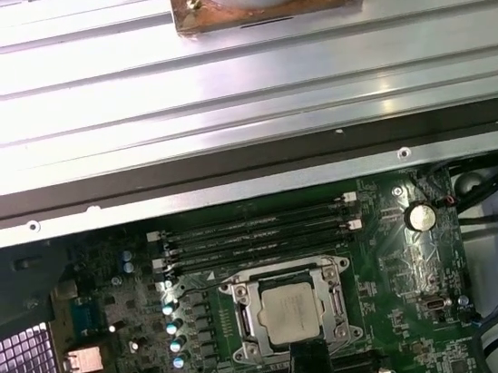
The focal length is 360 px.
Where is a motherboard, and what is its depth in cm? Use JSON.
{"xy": [184, 302], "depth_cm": 27.8}
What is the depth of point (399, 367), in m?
0.282
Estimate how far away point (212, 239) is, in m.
0.277
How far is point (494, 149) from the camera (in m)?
0.132
